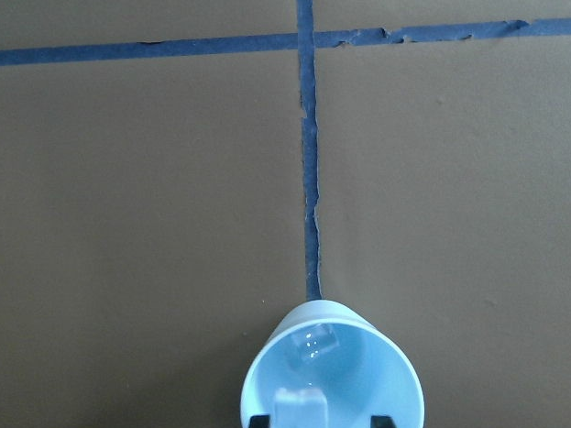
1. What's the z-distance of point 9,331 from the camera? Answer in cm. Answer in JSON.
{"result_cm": 27.0}
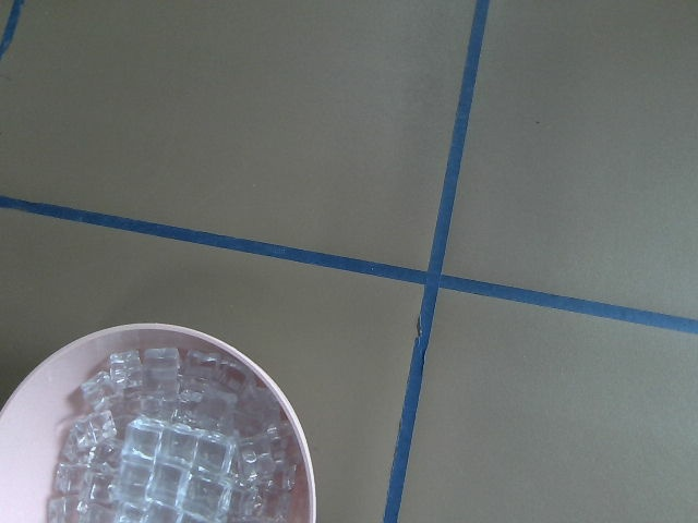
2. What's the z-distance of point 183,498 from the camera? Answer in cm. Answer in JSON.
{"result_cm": 32.2}
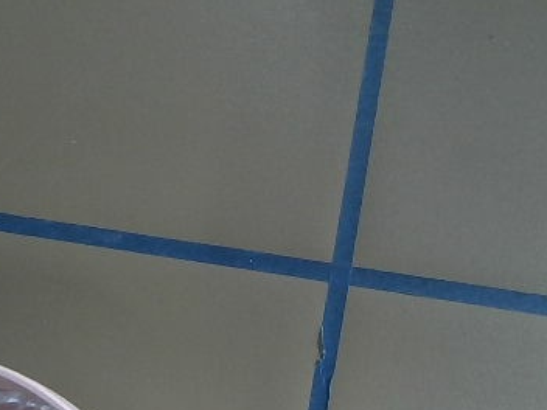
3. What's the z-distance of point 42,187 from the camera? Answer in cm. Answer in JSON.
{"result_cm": 38.8}
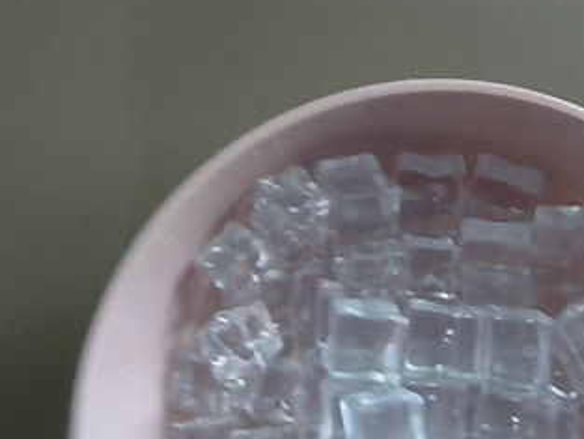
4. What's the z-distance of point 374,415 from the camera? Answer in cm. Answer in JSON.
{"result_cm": 27.7}
